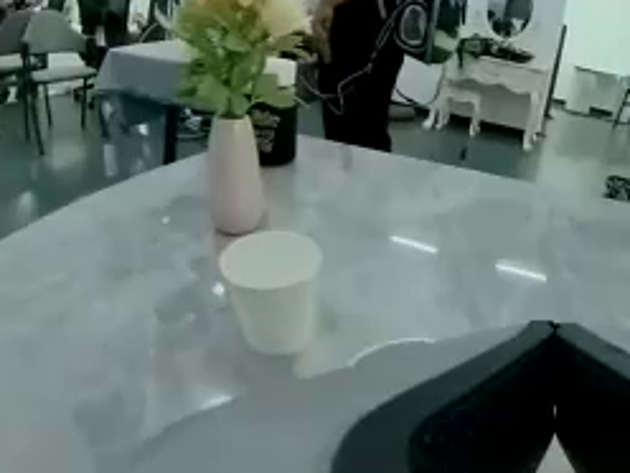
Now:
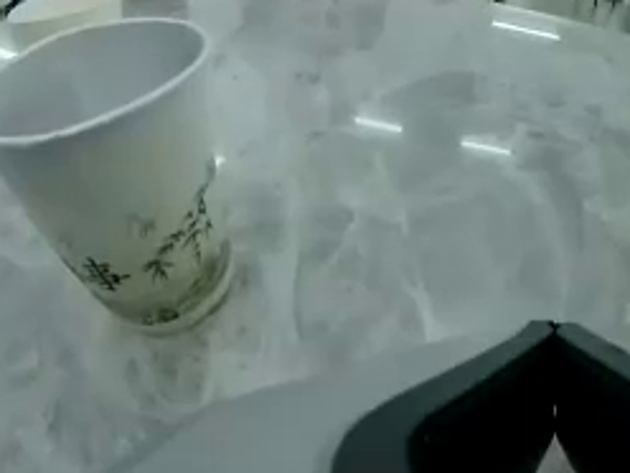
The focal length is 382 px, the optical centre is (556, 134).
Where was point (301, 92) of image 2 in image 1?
[449, 316]
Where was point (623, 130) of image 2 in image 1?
out of view
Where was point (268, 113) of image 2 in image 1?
[432, 338]
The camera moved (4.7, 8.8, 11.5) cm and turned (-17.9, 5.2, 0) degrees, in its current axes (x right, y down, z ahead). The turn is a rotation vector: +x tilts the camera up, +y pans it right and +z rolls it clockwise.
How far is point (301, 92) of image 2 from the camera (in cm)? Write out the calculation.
Match in image 1: (449, 316)
Lens distortion: too large to triangulate
Depth by eye ≈ 23.4 cm
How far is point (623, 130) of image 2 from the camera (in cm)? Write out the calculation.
Match in image 1: out of view, so can't triangulate
Depth by eye ≈ 30.4 cm
